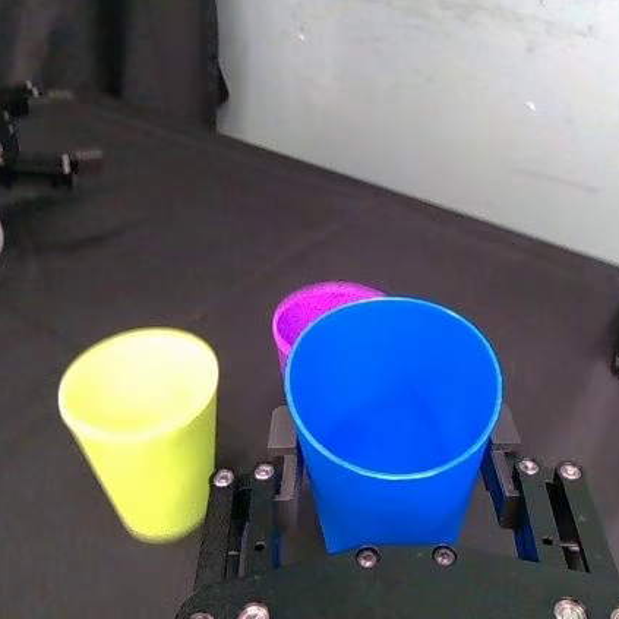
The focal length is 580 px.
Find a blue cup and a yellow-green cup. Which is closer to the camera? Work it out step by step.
Blue cup: at (395, 385), depth ≈ 19.2 cm
Yellow-green cup: at (138, 392), depth ≈ 26.7 cm
Compare the depths: 19.2 < 26.7
Closer to the camera: blue cup
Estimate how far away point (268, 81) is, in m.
1.023
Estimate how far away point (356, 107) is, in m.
0.925
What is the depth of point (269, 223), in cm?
53.6
